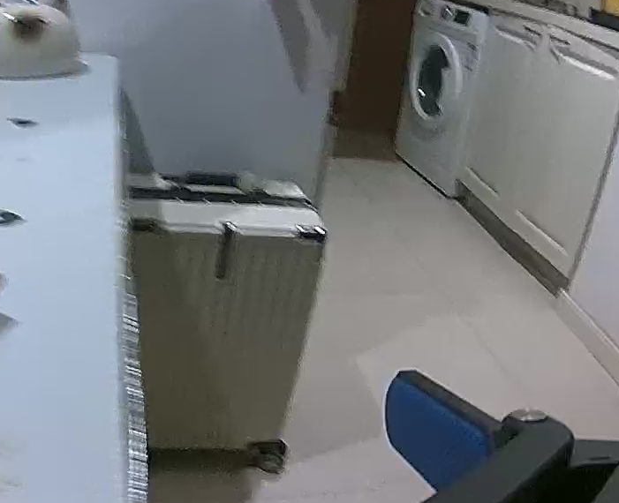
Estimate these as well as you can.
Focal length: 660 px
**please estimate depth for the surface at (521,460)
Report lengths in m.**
0.09 m

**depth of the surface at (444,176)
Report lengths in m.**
2.88 m

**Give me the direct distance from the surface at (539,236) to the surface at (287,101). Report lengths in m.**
1.40 m

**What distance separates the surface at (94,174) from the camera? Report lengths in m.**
0.58 m

